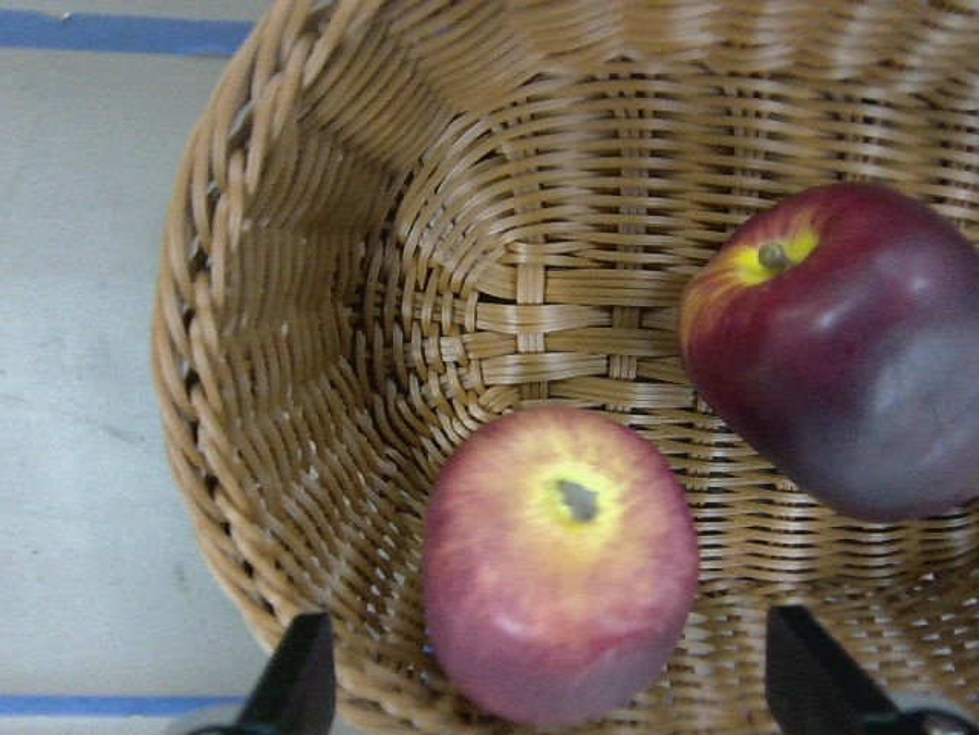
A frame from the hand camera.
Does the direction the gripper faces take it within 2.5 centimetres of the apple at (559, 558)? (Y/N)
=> Y
